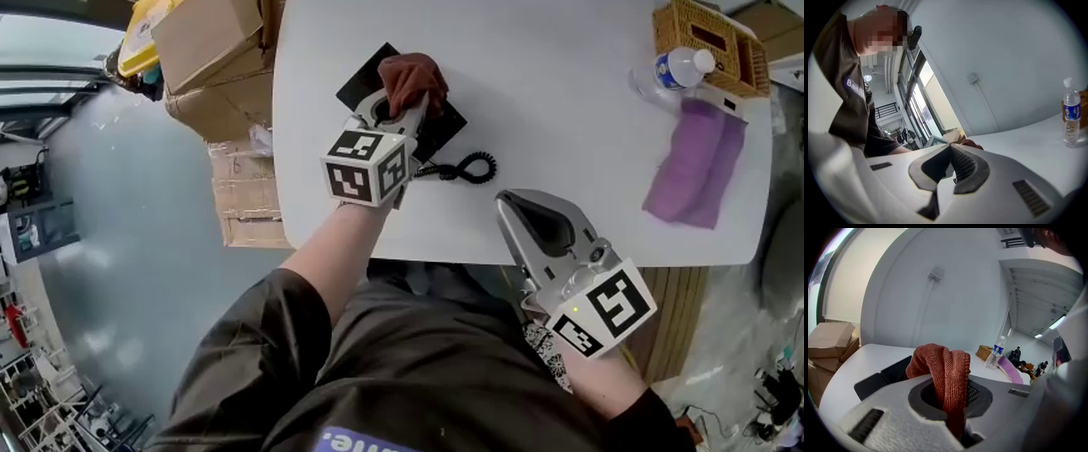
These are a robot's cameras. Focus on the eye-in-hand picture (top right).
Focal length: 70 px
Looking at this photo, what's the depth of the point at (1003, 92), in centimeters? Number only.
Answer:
40.5
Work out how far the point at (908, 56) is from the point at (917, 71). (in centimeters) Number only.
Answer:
93.6
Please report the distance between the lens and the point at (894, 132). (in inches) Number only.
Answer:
148.6
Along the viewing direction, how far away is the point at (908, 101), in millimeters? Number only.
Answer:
2639
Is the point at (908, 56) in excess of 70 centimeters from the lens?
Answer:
yes
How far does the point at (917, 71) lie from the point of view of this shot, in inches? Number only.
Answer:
60.2
